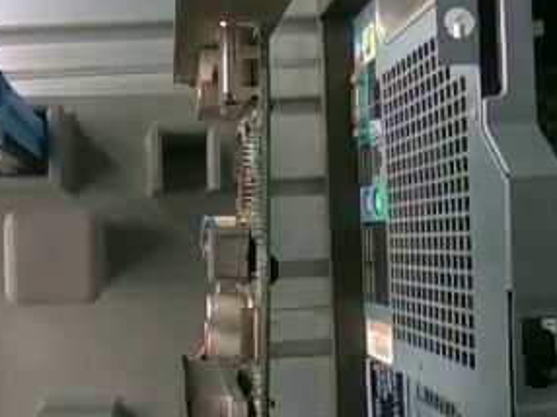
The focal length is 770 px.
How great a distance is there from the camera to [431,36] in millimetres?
277

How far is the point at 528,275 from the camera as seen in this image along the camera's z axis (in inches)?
8.71

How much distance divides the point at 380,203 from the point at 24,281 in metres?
0.171

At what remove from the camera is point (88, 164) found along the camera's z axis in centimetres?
36.5

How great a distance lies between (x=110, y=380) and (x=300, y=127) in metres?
0.156

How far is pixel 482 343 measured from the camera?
0.790ft

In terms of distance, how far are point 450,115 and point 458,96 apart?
1.1 centimetres

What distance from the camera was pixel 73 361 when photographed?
1.174 feet

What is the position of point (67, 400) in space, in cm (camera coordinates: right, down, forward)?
(-10.2, 9.3, 35.6)

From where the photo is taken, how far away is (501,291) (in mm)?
226

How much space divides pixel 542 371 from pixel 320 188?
183 millimetres

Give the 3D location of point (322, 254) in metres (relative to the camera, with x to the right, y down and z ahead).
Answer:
(0.021, 0.023, 0.385)

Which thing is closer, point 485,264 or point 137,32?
point 485,264

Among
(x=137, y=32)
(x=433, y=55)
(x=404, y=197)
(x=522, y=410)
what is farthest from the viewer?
(x=137, y=32)

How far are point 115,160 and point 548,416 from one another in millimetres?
228

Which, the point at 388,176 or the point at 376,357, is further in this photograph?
the point at 376,357

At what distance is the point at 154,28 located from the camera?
379 mm

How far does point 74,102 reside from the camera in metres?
0.366

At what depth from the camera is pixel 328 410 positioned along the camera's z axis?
0.379 meters

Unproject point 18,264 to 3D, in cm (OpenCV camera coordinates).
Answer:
(-7.8, 1.7, 22.3)

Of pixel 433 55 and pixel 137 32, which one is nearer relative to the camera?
pixel 433 55

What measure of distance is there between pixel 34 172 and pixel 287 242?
128mm

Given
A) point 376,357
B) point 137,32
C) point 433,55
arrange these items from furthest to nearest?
point 137,32
point 376,357
point 433,55
